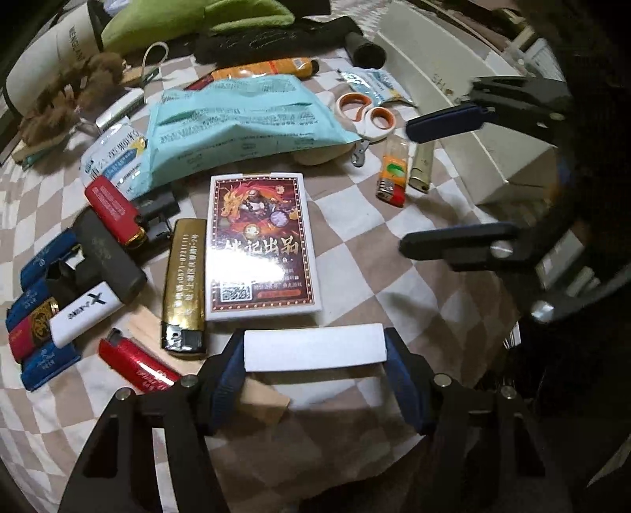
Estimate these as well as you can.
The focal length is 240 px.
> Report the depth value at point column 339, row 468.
Looking through the camera, point column 339, row 468 is about 110 millimeters away.
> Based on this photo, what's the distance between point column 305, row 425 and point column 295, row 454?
The straight-line distance between point column 305, row 425 and point column 295, row 454 is 19 millimeters.
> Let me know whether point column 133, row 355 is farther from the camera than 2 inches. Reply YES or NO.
YES
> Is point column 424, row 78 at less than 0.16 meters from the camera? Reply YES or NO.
NO
